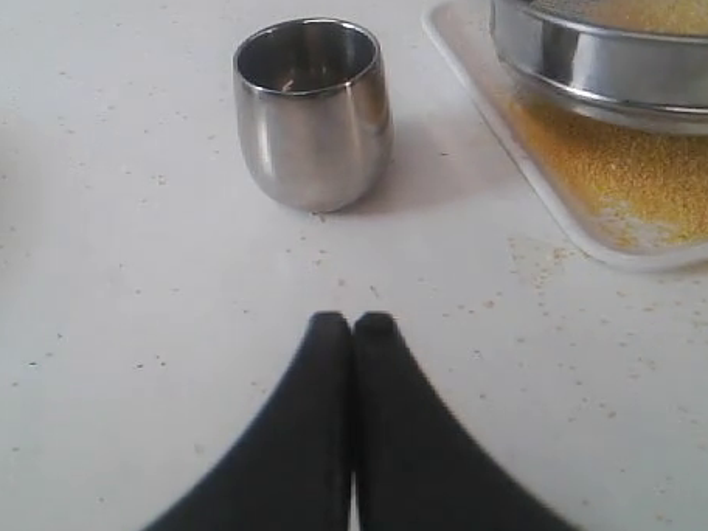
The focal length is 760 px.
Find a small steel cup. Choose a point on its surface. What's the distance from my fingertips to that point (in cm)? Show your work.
Where the fingertips would meet: pixel (351, 367), depth ≈ 12.0 cm
Small steel cup: pixel (314, 114), depth ≈ 32.2 cm
Forward = object depth − fingertip depth = 32.2 − 12.0 = 20.2 cm
Right of the fingertips ≈ -1.3 cm
Down from the fingertips ≈ -5.3 cm
Total distance = √(forward² + right² + down²) = √(20.2² + (-1.3)² + (-5.3)²) = 20.9 cm
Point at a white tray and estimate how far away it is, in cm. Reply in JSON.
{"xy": [455, 24], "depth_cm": 51.0}
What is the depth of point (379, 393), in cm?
9.1
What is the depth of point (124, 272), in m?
0.35
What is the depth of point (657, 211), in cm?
35.1
